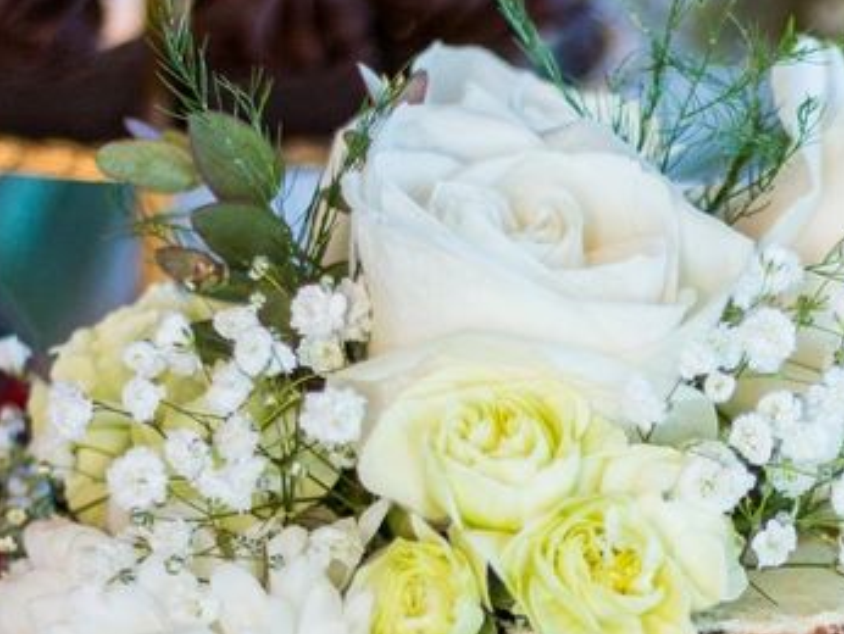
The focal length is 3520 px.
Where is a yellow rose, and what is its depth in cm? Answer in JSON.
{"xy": [481, 442], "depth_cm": 63.8}
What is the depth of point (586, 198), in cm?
66.6
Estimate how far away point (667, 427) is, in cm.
65.7
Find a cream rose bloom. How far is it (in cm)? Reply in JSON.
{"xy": [530, 232], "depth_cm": 65.4}
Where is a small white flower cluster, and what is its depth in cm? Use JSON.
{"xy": [828, 425], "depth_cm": 65.3}
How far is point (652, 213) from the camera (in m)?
0.663
